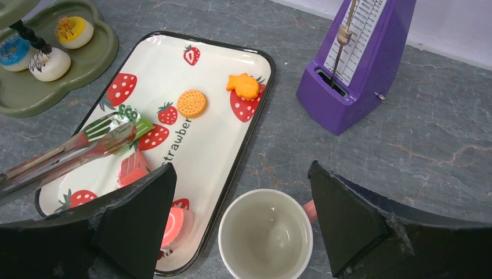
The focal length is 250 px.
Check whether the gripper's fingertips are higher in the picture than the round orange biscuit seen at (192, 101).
no

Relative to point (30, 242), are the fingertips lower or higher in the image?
higher

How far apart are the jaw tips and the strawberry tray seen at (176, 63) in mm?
350 mm

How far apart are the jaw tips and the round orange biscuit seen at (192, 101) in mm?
267 mm

